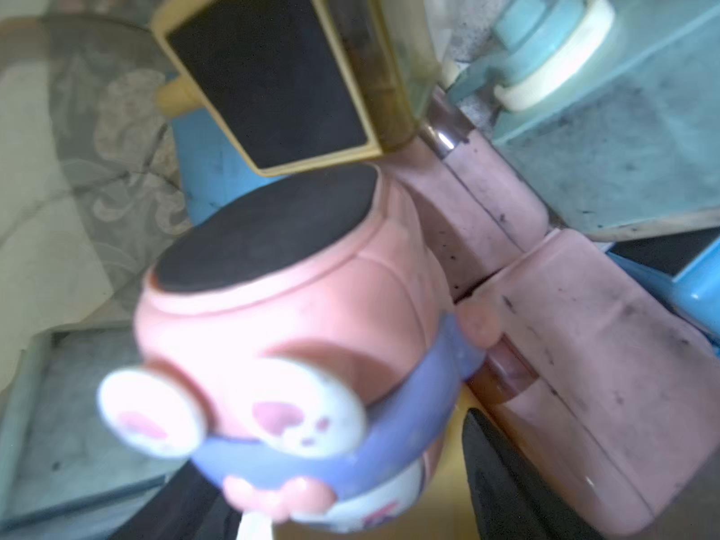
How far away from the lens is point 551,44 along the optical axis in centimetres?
8.8

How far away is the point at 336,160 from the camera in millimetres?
88

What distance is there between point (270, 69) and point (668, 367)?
5.66 inches

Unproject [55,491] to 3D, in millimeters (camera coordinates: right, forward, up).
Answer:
(-75, 76, -51)

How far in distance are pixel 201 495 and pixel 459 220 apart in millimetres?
102

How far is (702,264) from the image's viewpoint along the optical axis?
9.6cm

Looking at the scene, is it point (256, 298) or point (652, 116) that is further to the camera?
point (652, 116)

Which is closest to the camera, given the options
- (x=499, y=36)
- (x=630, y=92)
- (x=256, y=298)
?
(x=256, y=298)

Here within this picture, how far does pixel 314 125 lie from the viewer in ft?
0.265

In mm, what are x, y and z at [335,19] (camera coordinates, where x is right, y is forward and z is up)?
(-5, 64, 50)

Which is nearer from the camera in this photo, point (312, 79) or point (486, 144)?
point (312, 79)

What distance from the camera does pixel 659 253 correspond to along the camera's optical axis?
0.347 ft

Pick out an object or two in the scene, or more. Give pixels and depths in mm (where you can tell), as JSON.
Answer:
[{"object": "boxy pink sharpener", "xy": [589, 374]}, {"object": "yellow sharpener", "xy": [271, 88], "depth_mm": 76}, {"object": "round pink sharpener", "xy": [299, 327], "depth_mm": 52}]

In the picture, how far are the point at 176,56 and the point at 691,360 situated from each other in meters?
0.172

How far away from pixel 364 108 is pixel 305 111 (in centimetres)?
1.6

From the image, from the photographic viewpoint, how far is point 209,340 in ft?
0.171

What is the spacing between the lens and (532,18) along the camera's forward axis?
88 millimetres

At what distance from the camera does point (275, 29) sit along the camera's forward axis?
65mm
